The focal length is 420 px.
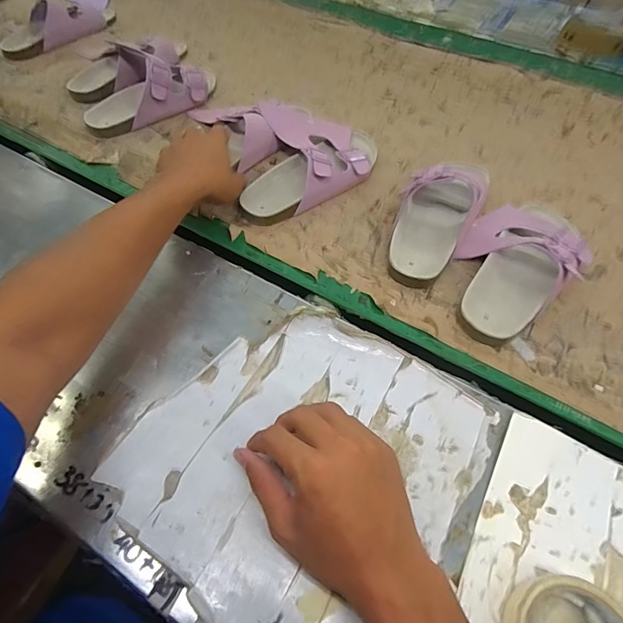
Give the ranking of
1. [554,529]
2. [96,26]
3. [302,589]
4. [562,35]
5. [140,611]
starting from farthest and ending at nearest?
[562,35]
[96,26]
[140,611]
[554,529]
[302,589]

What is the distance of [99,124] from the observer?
2.012ft

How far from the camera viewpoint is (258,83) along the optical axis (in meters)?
0.731

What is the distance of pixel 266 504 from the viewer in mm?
319

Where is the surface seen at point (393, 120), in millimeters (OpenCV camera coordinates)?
(135, -317, 686)

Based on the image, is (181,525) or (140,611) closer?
(181,525)

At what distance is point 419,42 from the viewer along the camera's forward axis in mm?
873

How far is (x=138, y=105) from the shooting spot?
61.3cm

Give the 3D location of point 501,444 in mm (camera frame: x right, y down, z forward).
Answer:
(170, 119, 401)

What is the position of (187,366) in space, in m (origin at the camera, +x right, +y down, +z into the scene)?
(-0.125, 0.054, 0.413)

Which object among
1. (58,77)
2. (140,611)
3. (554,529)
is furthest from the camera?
(58,77)

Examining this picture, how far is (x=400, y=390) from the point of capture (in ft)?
1.379

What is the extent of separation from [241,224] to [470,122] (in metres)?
0.435

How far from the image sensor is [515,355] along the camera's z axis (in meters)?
0.464

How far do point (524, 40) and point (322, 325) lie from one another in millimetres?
888

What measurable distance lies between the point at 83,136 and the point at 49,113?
0.089m

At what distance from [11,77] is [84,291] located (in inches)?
25.11

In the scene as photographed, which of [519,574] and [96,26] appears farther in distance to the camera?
[96,26]

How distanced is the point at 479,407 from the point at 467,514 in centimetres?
9.5

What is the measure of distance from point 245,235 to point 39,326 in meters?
0.283

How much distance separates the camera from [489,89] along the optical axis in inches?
30.17

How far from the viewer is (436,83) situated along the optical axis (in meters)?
0.767

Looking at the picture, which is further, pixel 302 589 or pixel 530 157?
pixel 530 157
